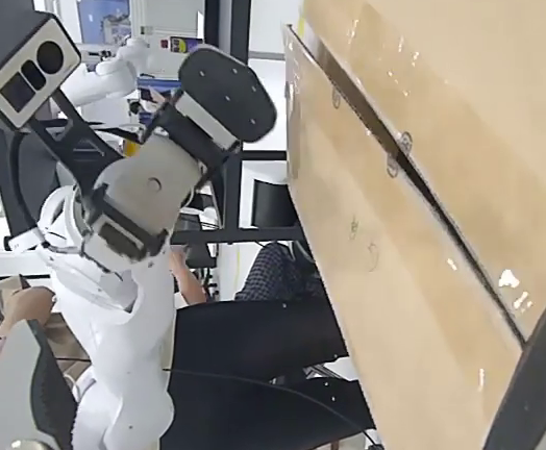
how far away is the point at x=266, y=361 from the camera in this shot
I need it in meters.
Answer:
It's 0.97 meters away.
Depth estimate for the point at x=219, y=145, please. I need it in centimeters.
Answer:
Somewhere near 31 centimeters.
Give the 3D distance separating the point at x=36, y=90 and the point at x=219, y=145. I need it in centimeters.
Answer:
Best guess: 11 centimeters.
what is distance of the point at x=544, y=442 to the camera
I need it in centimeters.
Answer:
About 7 centimeters from the camera.
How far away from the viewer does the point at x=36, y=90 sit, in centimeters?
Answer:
31 centimeters or so.
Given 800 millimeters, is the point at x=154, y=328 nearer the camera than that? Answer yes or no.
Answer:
yes
